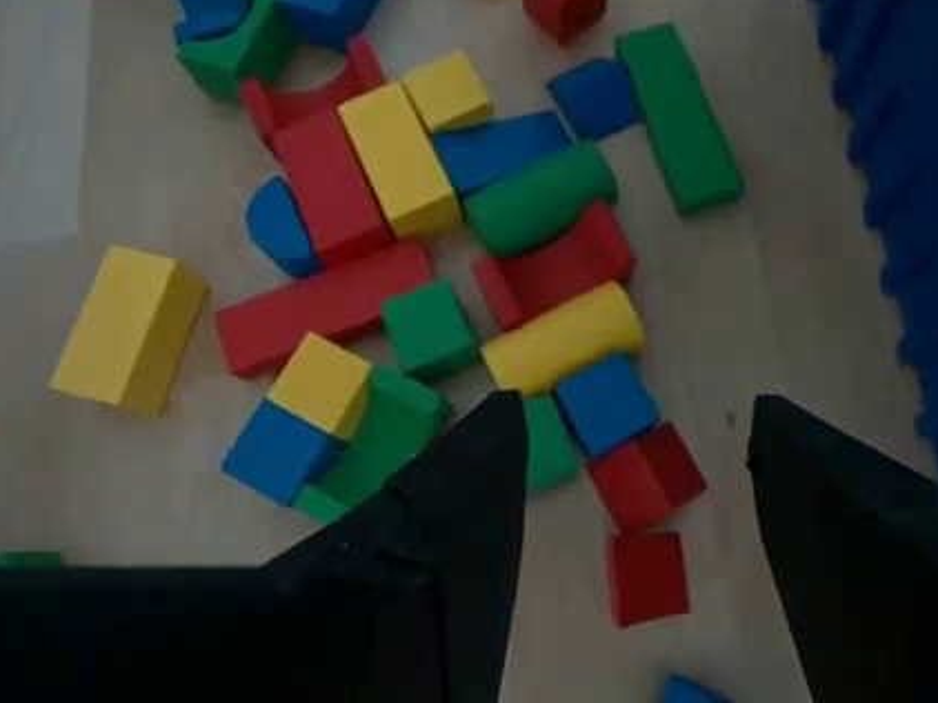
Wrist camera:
Question: Filling the blank in 'the yellow block at (145, 299) is to the ___ of the green block at (703, 181)', which word makes it false, left or right?
Answer: right

Question: If the photo were a map with north at the top, would the yellow block at (145, 299) be north of the green block at (703, 181)?
Answer: no

Question: Listing the green block at (703, 181) and the yellow block at (145, 299) by position from left to right, someone accidentally reversed the order. Which ended up first, the green block at (703, 181) or the yellow block at (145, 299)?
Answer: the green block

